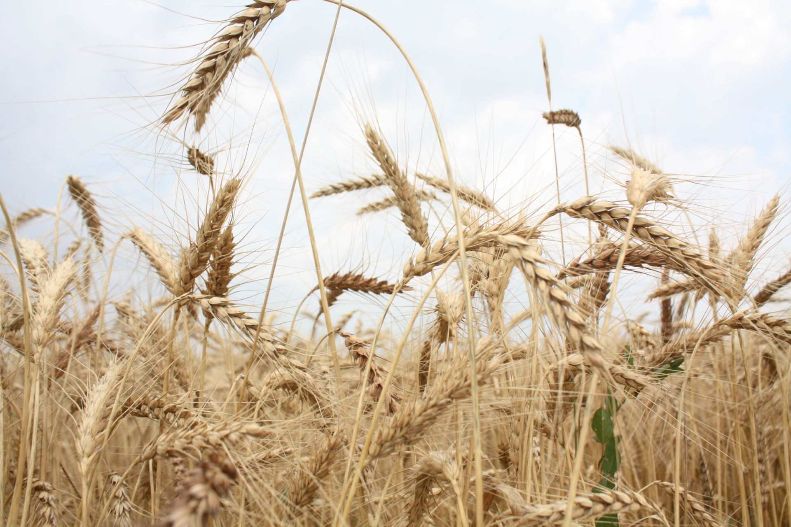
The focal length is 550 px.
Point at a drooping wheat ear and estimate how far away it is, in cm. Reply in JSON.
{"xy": [646, 236], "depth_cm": 27.4}
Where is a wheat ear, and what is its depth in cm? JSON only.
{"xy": [399, 187], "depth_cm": 38.5}
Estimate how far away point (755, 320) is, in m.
0.304
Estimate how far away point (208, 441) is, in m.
0.216
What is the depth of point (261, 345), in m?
0.284
